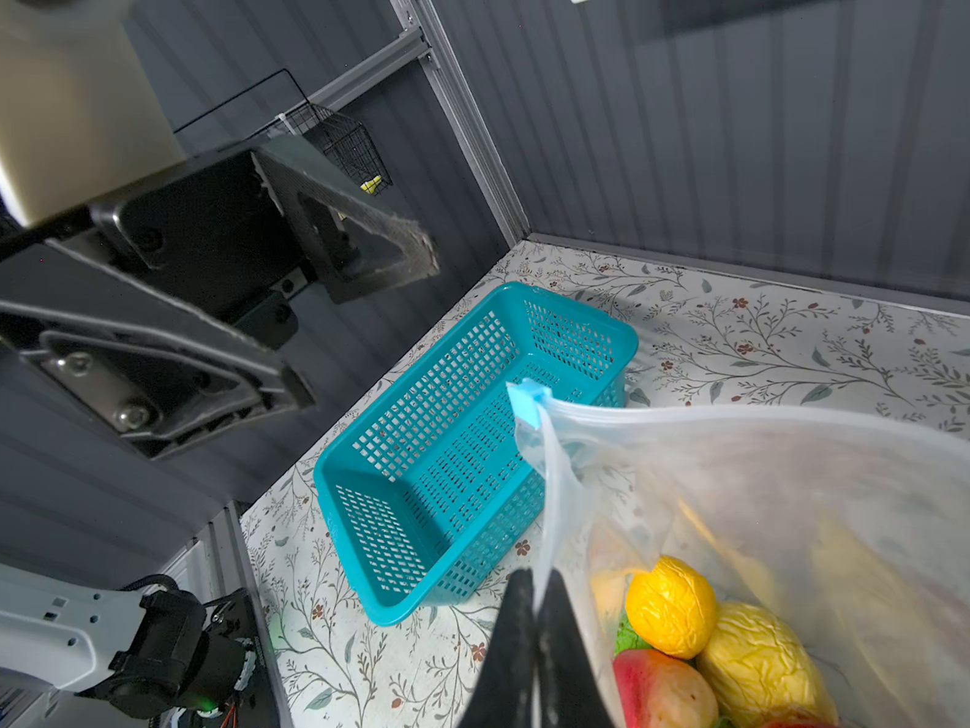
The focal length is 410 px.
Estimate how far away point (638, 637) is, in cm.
27.0
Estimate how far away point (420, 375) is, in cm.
55.5
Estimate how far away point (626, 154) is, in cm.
61.2
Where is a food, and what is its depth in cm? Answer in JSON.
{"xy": [671, 606], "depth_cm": 25.2}
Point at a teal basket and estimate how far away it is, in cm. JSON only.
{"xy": [430, 488], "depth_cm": 54.6}
